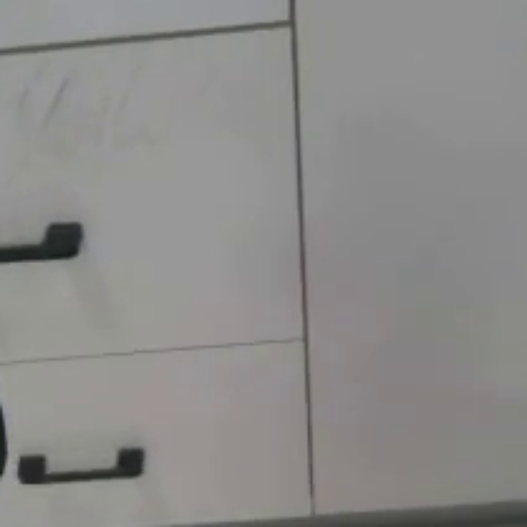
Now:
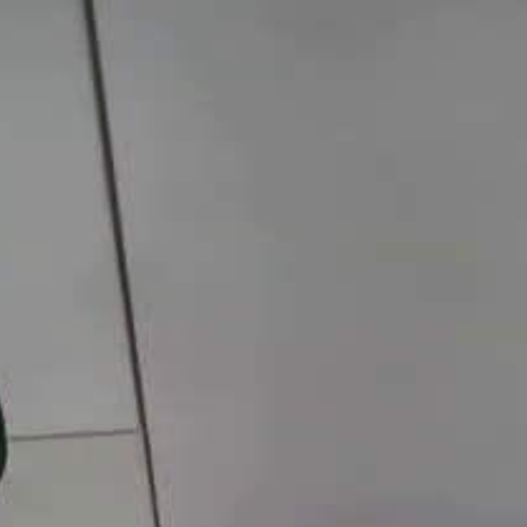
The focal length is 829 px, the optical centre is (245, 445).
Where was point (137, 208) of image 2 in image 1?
out of view
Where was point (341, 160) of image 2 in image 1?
out of view
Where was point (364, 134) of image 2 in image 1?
out of view
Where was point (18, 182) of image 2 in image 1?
out of view
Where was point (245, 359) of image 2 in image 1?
out of view
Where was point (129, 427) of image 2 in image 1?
[287, 8]
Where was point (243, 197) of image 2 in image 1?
out of view
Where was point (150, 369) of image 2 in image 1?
out of view
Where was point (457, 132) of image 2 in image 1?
out of view
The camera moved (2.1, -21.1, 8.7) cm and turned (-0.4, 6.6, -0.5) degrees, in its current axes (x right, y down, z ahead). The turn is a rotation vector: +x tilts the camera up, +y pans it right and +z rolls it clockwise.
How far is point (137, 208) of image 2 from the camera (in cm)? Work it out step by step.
In image 1: out of view, so can't triangulate
Depth by eye: about 23.7 cm
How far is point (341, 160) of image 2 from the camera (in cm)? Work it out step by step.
In image 1: out of view, so can't triangulate
Depth by eye: about 23.0 cm
